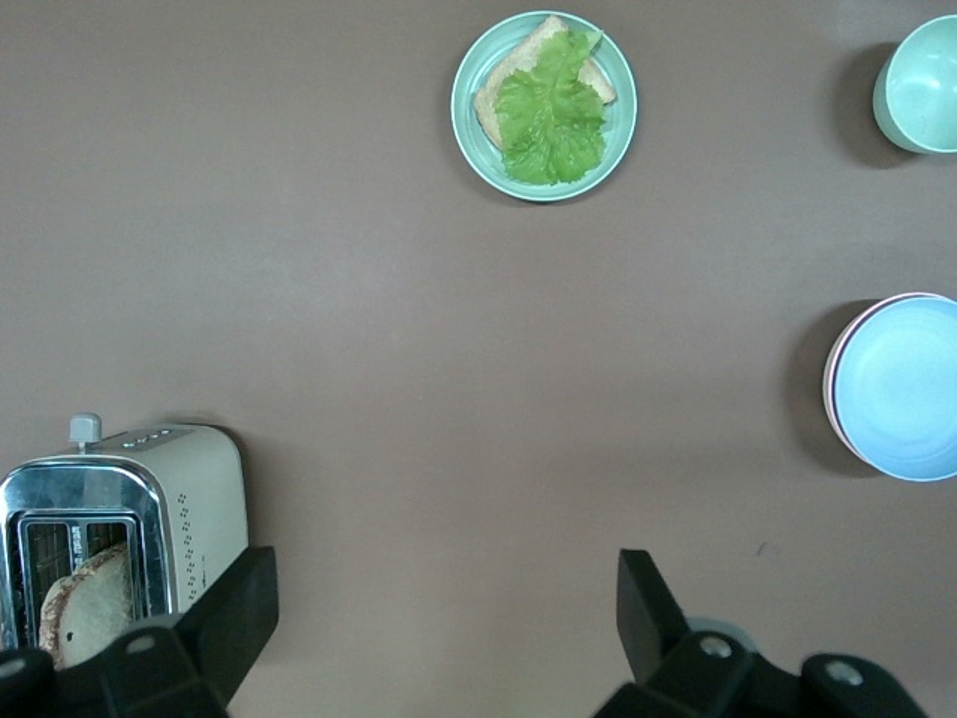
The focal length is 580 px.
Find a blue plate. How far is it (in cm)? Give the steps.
Position in the image: (894, 370)
Edges: (894, 302), (894, 476)
Size in pixels = 476 - 302 = 174 px
True size ≈ 18.9 cm
Depth = focal length · true size / size in pixels = 580 · 18.9 / 174 = 63.0 cm
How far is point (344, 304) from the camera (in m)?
0.655
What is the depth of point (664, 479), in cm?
66.8
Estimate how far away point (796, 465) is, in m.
0.666
